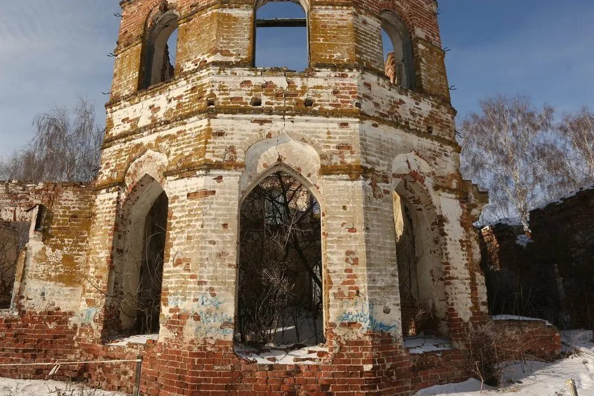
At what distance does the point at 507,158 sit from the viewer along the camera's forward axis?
18688 millimetres

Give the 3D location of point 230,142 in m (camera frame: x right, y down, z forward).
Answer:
(-1.05, -0.87, 6.64)

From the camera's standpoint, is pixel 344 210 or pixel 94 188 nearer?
pixel 344 210

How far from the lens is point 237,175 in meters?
6.46

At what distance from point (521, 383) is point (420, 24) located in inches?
265

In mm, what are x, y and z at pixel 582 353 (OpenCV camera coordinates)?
(4925, 2675, 8080)

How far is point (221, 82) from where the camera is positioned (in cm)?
696

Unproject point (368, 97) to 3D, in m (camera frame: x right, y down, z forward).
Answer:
(1.17, -1.68, 7.20)

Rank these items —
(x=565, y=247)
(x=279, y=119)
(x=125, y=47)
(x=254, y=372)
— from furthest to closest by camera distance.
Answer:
(x=565, y=247)
(x=125, y=47)
(x=279, y=119)
(x=254, y=372)

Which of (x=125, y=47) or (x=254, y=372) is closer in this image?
(x=254, y=372)

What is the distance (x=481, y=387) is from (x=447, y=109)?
4865 millimetres

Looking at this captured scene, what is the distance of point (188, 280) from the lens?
19.9 ft

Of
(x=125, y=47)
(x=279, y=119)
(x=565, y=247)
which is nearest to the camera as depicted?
(x=279, y=119)

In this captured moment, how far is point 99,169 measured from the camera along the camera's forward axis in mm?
8056

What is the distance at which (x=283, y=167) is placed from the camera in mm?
6759

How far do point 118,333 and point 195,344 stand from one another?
2294 mm

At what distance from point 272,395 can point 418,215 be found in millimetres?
4026

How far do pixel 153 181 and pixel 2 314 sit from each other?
3395 mm

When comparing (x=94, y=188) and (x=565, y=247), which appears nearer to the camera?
(x=94, y=188)

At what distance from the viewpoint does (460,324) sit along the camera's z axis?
24.1 ft

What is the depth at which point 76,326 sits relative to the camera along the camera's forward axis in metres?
7.15

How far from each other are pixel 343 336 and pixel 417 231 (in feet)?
9.30

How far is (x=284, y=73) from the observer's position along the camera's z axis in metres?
7.07
